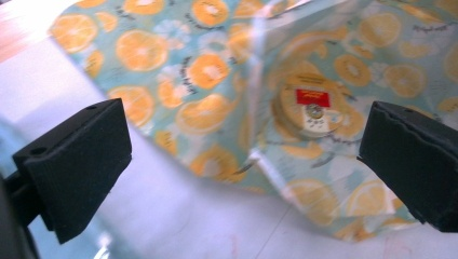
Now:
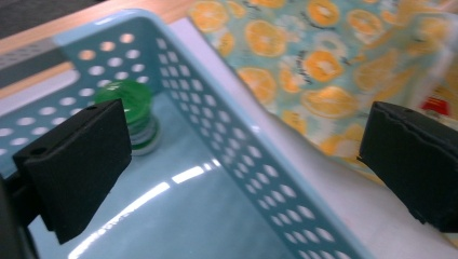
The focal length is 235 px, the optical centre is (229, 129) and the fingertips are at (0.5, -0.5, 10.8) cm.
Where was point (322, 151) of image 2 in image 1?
[192, 172]
